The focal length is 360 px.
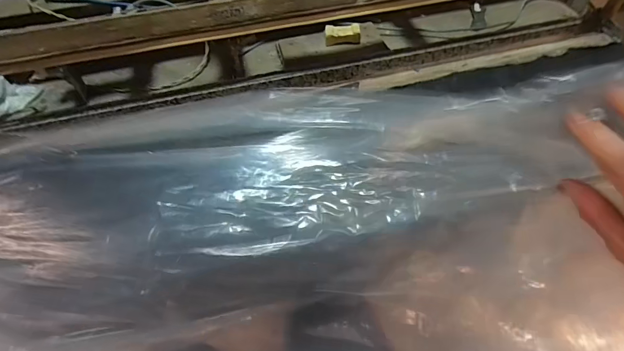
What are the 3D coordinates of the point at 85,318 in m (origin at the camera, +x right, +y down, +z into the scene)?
(-0.256, 0.162, 0.407)

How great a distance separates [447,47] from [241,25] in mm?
279

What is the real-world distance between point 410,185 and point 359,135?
0.090 metres

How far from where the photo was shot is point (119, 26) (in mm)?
375

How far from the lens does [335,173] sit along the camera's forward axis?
404mm

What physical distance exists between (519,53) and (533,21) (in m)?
0.099

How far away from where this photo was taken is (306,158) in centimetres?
42.5

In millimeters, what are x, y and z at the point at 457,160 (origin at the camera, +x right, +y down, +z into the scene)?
(164, -16, 407)

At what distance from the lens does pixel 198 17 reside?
39.4 cm

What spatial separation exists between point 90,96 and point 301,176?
0.307 meters

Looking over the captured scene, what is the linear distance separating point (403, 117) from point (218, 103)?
23.4 cm

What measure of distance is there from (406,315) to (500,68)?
352mm

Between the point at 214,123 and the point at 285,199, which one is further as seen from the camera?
the point at 214,123

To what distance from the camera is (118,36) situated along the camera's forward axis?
37.9cm

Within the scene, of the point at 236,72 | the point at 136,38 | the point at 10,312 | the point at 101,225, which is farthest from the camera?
the point at 236,72

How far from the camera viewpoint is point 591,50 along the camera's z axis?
509 millimetres

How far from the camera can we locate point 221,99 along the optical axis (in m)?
0.458

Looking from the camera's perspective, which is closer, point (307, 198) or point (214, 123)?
point (307, 198)

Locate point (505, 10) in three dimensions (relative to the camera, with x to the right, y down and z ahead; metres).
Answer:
(0.310, -0.265, 0.577)

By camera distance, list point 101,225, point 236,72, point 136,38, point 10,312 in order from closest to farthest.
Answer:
point 10,312 < point 136,38 < point 101,225 < point 236,72

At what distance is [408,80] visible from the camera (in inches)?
18.97

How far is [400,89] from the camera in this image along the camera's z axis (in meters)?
0.475

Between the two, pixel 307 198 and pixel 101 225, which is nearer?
pixel 307 198
